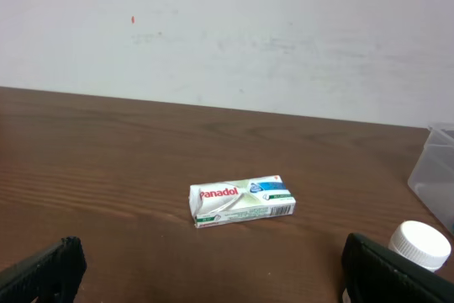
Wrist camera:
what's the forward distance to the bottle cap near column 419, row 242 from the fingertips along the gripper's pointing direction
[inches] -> 2.4 inches
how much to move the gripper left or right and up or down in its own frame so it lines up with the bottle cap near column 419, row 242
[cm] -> 13.8 centimeters right, 5.8 centimeters down
